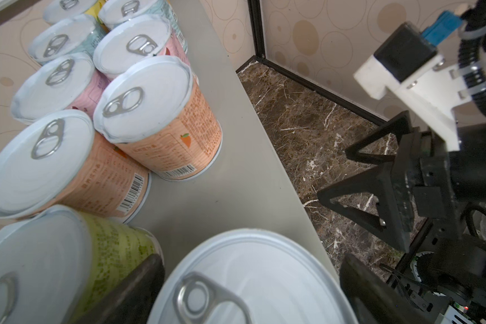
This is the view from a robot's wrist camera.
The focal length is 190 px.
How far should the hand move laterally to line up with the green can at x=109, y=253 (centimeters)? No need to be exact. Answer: My estimate is 8 centimeters left.
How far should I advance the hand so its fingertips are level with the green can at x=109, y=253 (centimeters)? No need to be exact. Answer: The green can at x=109, y=253: 1 centimeter.
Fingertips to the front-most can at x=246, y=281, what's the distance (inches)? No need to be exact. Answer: Looks like 1 inch.
